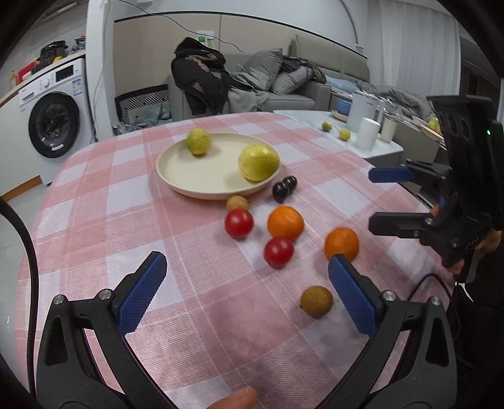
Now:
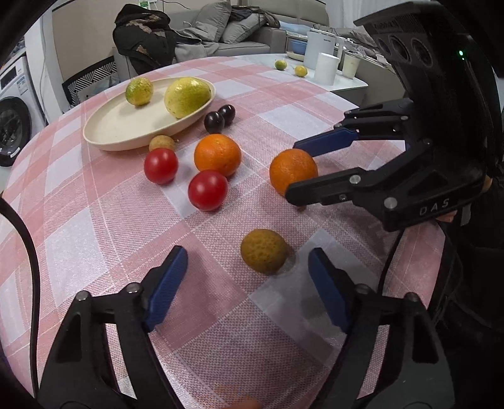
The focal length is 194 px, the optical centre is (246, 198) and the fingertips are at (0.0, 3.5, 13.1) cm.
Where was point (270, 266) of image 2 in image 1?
[321, 311]
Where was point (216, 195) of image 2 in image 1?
[285, 257]
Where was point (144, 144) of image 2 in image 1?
[219, 198]
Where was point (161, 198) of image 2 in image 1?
[236, 250]
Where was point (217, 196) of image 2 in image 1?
[286, 258]
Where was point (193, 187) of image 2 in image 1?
[269, 249]
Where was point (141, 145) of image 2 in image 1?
[215, 198]
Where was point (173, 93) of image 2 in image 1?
[249, 158]
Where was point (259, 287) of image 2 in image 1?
[308, 326]
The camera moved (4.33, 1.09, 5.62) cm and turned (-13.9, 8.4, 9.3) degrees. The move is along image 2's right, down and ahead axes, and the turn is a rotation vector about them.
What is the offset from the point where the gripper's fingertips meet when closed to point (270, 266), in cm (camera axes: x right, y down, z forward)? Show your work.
In image 1: (321, 311)
Lens distortion: too large to triangulate
Depth by eye ≈ 12.3 cm
Right of the camera ≈ 1.6 cm
Down from the camera ≈ 4.5 cm
Offset = (right, down, depth) − fingertips = (1.6, 4.5, 12.3) − (0.0, 3.5, 13.1) = (1.6, 1.0, -0.8) cm
Is that point where the fingertips would close? yes
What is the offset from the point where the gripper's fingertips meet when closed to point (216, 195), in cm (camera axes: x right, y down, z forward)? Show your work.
In image 1: (285, 257)
Lens distortion: too large to triangulate
Depth by eye ≈ 15.5 cm
Right of the camera = (x − centre x) × depth / focal length = (216 − 246) × 15.5 / 194 = -2.4 cm
Down from the camera = (y − centre y) × depth / focal length = (195 − 198) × 15.5 / 194 = -0.2 cm
Offset = (right, down, depth) − fingertips = (-2.4, -0.2, 15.5) − (0.0, 3.5, 13.1) = (-2.4, -3.7, 2.4) cm
Is that point where the fingertips would close? no
